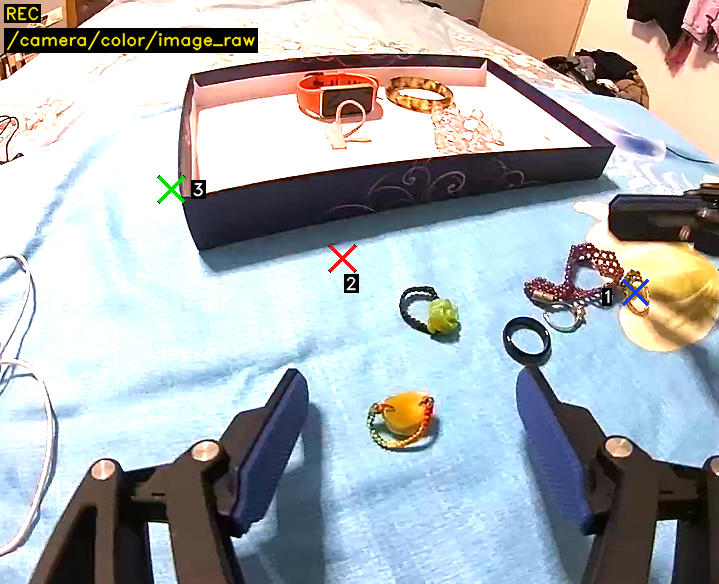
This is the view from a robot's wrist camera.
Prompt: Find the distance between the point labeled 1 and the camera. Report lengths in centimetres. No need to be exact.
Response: 18

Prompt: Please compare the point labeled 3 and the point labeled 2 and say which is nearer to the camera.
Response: point labeled 2

